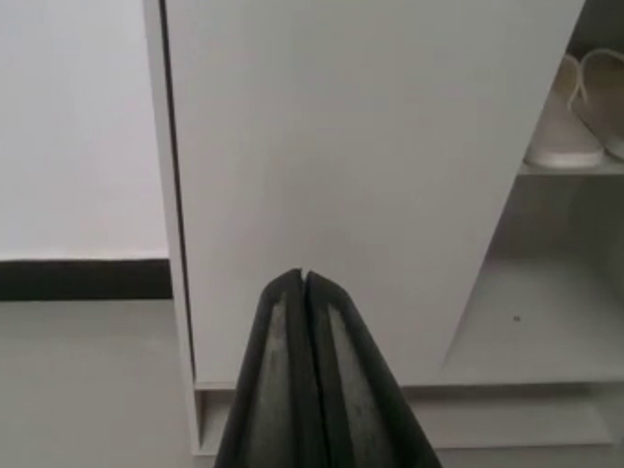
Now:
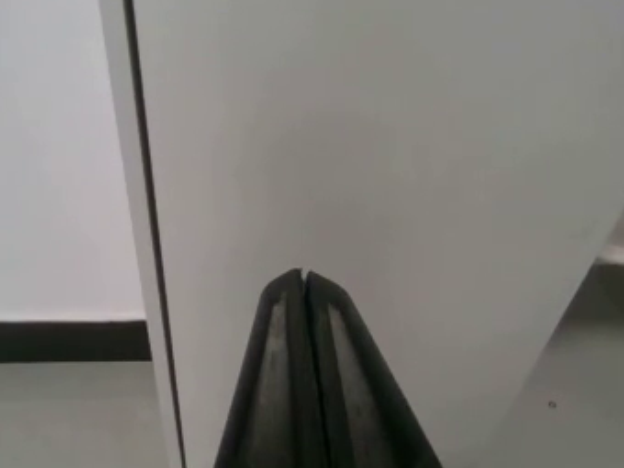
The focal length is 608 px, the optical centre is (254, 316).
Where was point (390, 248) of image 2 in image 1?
[364, 133]
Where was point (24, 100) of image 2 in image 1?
[55, 48]
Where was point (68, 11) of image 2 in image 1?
out of view
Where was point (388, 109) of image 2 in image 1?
[358, 9]
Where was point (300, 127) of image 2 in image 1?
[291, 24]
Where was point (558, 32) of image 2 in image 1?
out of view
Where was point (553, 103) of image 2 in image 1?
[483, 6]
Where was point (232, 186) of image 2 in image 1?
[240, 75]
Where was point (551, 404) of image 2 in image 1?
[516, 317]
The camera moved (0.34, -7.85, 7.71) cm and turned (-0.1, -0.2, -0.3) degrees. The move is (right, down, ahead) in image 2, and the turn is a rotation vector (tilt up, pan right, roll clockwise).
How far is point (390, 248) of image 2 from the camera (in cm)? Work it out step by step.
In image 1: (364, 133)
Lens distortion: small
With the camera's turn undone = (364, 133) rotated by (0.1, 0.2, 0.3) degrees = (367, 132)
Parallax in y = 132 − 248 = -116 px
Pixels from centre = 132 − 316 = -184 px
Depth = (focal length × move down − pixels from centre × move ahead) / parallax = (608 × (-7.85) − (-184) × 7.71) / (-116) = (-4772.8 − (-1418.64)) / (-116) = -3354.16 / (-116) = 28.9 cm
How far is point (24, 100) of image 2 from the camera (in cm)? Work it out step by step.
In image 1: (55, 48)
Lens distortion: small
With the camera's turn undone = (55, 48) rotated by (0.1, 0.2, 0.3) degrees = (59, 46)
Parallax in y = 46 − 100 = -54 px
Pixels from centre = 46 − 316 = -270 px
Depth = (focal length × move down − pixels from centre × move ahead) / parallax = (608 × (-7.85) − (-270) × 7.71) / (-54) = (-4772.8 − (-2081.7)) / (-54) = -2691.1 / (-54) = 49.8 cm
